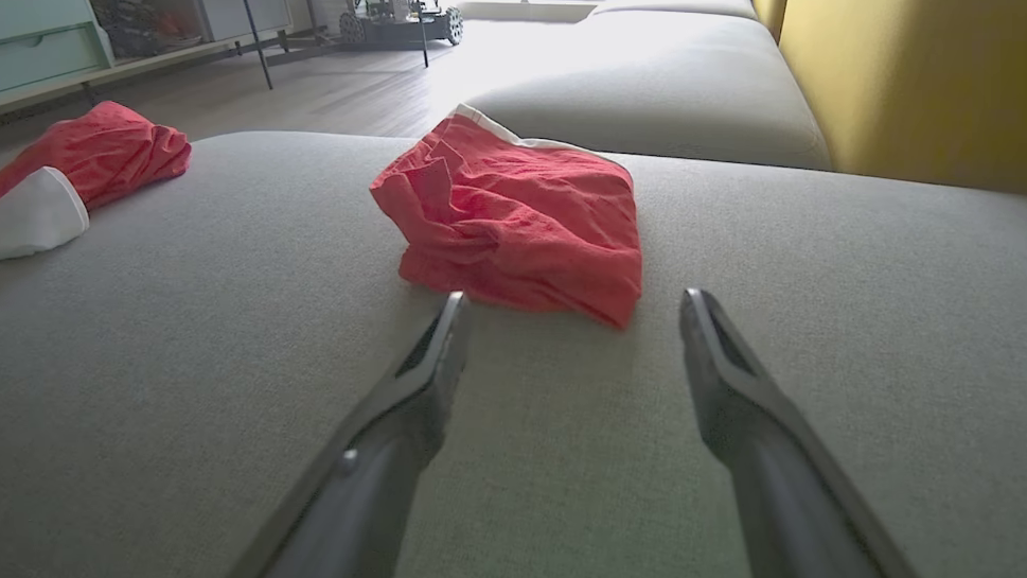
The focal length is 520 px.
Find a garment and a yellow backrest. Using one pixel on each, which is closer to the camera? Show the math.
Garment: pixel (510, 207), depth ~ 29.9 cm
Yellow backrest: pixel (1014, 24), depth ~ 50.6 cm
Comparison: 29.9 < 50.6
Closer to the camera: garment
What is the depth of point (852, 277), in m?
0.325
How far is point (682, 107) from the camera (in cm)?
73.7
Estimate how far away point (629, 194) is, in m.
0.346
